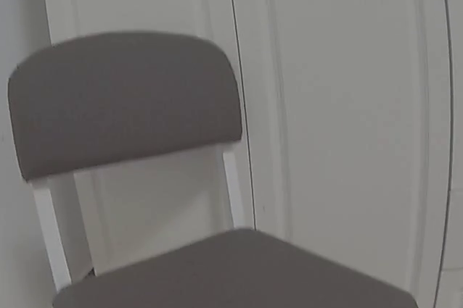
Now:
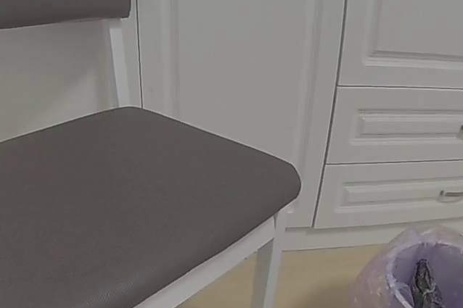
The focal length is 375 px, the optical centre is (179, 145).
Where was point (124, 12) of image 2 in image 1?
[236, 138]
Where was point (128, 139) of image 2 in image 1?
[245, 267]
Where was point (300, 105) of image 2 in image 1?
[412, 214]
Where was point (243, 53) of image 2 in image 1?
[352, 167]
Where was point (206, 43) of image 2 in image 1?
[315, 160]
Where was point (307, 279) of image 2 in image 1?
out of view
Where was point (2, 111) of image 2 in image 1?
[120, 227]
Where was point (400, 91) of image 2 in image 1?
out of view
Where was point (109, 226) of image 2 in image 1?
out of view
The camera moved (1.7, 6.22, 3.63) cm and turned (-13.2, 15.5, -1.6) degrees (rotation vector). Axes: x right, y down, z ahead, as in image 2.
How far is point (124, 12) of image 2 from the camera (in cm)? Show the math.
Match in image 1: (236, 138)
Lens distortion: too large to triangulate
Estimated depth ~ 62.6 cm
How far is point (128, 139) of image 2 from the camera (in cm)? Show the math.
Match in image 1: (245, 267)
Lens distortion: too large to triangulate
Estimated depth ~ 53.3 cm
